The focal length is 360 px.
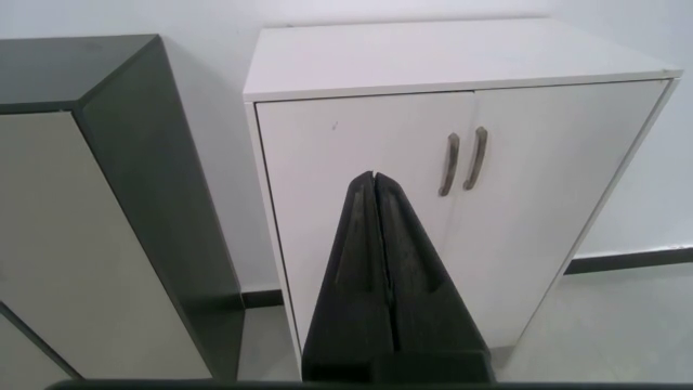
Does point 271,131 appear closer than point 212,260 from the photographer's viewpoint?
Yes

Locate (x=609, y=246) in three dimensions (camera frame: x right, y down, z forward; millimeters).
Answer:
(782, 136, 1043)

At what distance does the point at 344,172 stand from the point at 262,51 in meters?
0.188

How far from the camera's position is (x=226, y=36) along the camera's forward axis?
1.801 feet

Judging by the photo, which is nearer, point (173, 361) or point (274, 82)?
point (274, 82)

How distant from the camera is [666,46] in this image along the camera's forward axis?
2.127 feet

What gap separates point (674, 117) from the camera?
0.753 m

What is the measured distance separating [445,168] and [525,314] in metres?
0.434

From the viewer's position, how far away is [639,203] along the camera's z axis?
92.4 cm

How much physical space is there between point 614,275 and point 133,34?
1312 millimetres

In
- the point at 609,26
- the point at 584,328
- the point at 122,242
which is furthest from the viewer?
the point at 584,328

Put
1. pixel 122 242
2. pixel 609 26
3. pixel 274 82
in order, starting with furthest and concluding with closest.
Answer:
1. pixel 609 26
2. pixel 122 242
3. pixel 274 82

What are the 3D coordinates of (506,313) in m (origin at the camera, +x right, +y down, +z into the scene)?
(0.307, 0.214, 0.671)

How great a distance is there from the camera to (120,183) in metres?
0.410

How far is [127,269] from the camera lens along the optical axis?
47.9 centimetres

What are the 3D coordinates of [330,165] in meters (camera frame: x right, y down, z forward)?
(-0.014, -0.039, 0.398)

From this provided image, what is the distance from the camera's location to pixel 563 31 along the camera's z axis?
0.514m

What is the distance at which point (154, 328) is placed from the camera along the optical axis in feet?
1.893

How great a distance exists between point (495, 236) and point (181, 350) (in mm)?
561

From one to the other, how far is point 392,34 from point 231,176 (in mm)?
401

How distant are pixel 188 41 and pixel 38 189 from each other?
0.296 metres

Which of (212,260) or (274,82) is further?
(212,260)

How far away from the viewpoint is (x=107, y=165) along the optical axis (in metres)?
0.388
